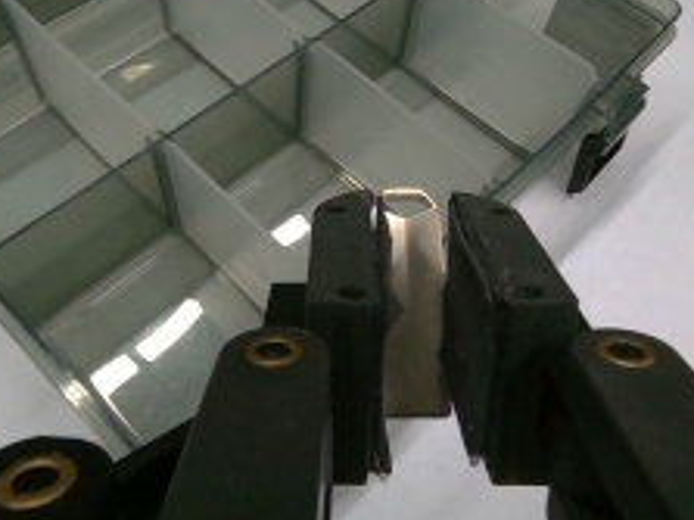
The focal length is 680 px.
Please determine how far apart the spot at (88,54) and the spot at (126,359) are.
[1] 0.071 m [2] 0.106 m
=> [2]
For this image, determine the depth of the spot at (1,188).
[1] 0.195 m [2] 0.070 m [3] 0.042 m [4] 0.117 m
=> [1]
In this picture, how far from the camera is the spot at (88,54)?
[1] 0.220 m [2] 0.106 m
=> [1]
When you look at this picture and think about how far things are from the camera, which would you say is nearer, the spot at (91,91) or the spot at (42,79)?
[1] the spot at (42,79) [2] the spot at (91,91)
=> [2]
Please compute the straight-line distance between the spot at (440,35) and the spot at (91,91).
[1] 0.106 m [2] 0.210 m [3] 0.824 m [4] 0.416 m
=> [1]
